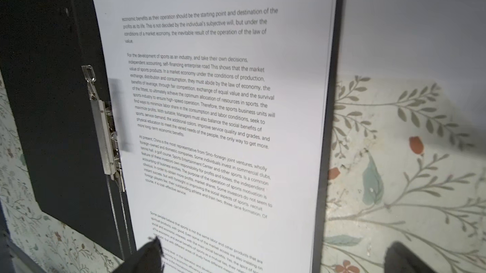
How far do the fingertips need to slide left or right to match up with the metal spine clip located at (104, 134), in mm? Number only. Count left as positive.
165
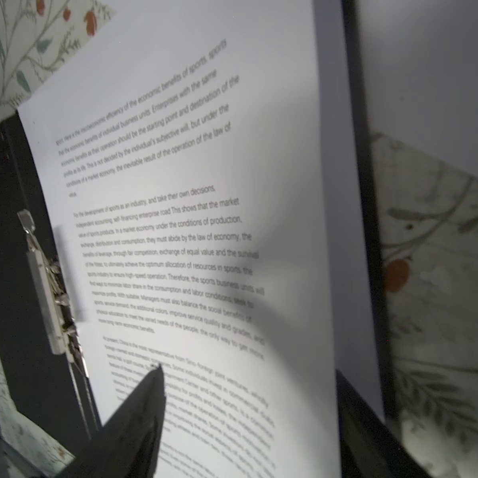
How far do the fingertips need to slide left or right to match up with the files located at (186, 207), in mm? Number only. Use signs: + is left.
26
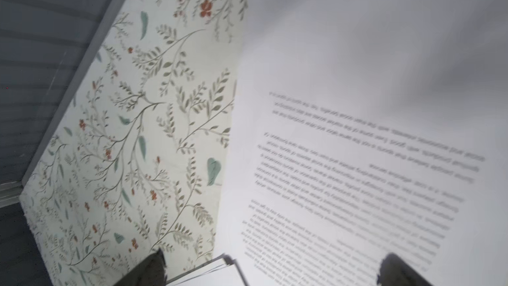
How far do the fingertips need to slide left or right to match up with the loose sheet located at (362, 187), in mm? Number only. Count left as positive.
-65
